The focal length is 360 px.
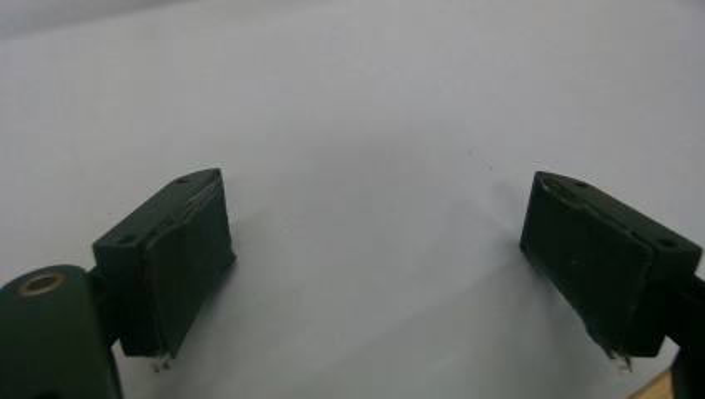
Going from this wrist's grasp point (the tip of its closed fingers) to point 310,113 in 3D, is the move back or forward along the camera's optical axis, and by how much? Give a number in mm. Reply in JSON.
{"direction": "forward", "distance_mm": 26}

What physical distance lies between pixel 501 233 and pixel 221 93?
0.112m

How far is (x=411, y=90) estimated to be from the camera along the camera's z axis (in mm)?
142

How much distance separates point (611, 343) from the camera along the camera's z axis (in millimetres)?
62

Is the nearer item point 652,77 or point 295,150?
point 295,150

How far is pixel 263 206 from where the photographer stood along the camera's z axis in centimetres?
11.1

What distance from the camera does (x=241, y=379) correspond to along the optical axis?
8.5cm

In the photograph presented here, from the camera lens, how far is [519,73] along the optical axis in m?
0.150

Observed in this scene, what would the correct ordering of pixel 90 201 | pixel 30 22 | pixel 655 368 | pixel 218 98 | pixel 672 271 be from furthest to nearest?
pixel 30 22, pixel 218 98, pixel 90 201, pixel 655 368, pixel 672 271

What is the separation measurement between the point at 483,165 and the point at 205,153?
9.4 cm

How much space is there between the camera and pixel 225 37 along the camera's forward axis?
15.9 cm

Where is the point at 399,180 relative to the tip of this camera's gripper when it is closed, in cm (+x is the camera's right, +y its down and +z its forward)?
(1.1, -0.2, 1.0)

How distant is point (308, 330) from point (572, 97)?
13.3 centimetres

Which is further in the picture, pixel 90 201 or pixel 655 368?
pixel 90 201

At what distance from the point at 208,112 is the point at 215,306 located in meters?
0.074

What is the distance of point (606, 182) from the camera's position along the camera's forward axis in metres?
0.120

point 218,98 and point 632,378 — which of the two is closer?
point 632,378

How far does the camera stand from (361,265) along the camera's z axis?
0.101 m

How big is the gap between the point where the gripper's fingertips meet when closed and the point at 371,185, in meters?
0.009

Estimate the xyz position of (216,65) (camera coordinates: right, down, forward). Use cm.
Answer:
(-5.6, -5.5, 14.8)

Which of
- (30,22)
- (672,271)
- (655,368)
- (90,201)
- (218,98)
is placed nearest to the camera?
(672,271)

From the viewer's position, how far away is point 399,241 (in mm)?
106

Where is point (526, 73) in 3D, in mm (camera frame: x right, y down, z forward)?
(72, -53, 150)

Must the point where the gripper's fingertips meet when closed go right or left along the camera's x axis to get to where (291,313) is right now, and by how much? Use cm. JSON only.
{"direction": "left", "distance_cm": 2.0}

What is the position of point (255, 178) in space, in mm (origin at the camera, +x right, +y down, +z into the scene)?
(-32, -7, 117)

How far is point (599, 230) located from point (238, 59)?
142 millimetres

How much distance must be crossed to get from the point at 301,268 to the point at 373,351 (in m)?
0.029
